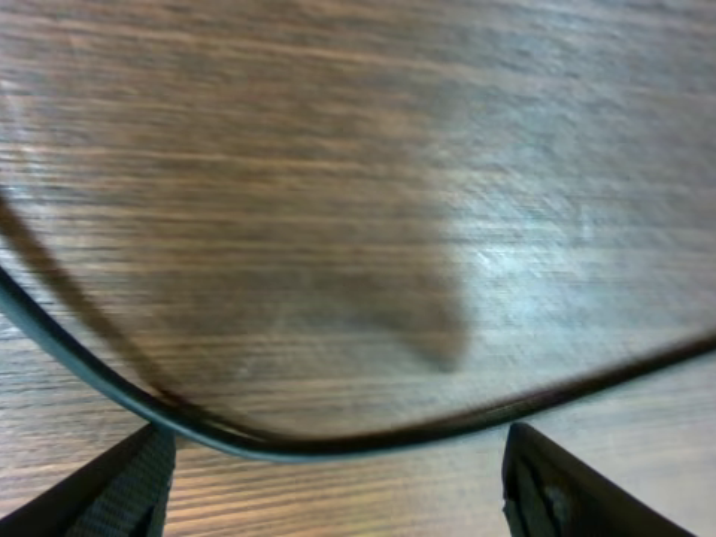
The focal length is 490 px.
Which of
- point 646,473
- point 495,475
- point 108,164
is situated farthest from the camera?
point 646,473

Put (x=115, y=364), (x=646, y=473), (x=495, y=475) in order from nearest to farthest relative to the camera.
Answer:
(x=115, y=364), (x=495, y=475), (x=646, y=473)

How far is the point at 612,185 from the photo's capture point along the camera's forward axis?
0.266ft

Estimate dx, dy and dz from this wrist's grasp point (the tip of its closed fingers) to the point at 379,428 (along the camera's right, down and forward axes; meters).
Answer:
(0.009, 0.002, 0.016)

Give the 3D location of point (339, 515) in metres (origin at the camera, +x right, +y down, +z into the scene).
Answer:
(-0.005, 0.068, 0.134)

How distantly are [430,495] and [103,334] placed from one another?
4.00 inches

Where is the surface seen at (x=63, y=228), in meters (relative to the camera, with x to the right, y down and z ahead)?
(-0.040, -0.005, 0.064)

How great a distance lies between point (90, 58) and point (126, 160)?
0.012 m

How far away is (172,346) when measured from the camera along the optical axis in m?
0.082

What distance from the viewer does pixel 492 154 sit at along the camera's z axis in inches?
2.84

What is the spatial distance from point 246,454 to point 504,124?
0.083 metres

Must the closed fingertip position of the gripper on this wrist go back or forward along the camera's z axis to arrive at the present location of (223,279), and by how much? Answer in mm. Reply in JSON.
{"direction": "back", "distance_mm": 19}

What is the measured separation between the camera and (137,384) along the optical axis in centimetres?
8.5

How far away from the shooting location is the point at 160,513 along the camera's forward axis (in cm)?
8.8

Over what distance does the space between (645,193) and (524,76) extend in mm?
34

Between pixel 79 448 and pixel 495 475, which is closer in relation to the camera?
pixel 79 448

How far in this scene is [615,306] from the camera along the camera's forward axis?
10.1 cm

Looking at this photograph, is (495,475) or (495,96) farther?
(495,475)

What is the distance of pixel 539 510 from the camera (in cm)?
8.0

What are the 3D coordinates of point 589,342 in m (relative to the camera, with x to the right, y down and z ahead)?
(0.051, 0.016, 0.107)

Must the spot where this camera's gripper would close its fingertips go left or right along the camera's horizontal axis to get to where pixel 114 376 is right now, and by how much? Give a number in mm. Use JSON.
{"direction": "left", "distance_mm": 38}

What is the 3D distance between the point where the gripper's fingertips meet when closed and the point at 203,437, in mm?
27

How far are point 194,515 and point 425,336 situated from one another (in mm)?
75

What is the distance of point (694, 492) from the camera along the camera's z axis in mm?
181

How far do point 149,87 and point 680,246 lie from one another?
9.6 cm

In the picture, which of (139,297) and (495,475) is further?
(495,475)

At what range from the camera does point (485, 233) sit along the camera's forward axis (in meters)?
0.081
